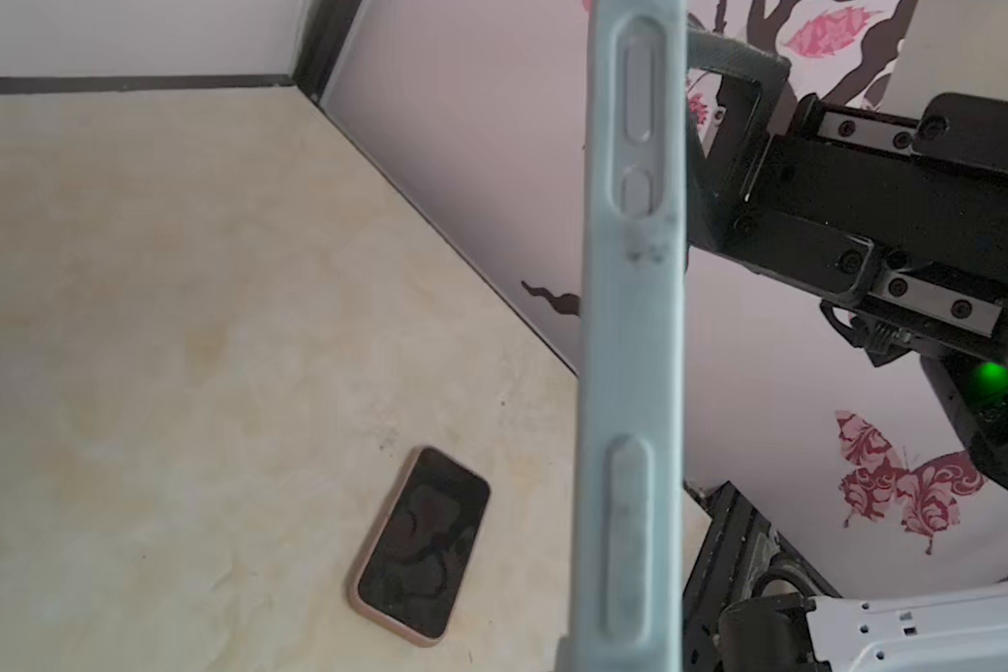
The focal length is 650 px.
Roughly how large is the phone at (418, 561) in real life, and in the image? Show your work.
Physical size ≈ 14.4 cm
Endpoints: (385, 628), (466, 467)
Size in pixels = √((466 − 385)² + (628 − 467)²) = 180 px
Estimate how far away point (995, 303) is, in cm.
19.7
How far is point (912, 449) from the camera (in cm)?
71.7
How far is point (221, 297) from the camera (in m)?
0.538
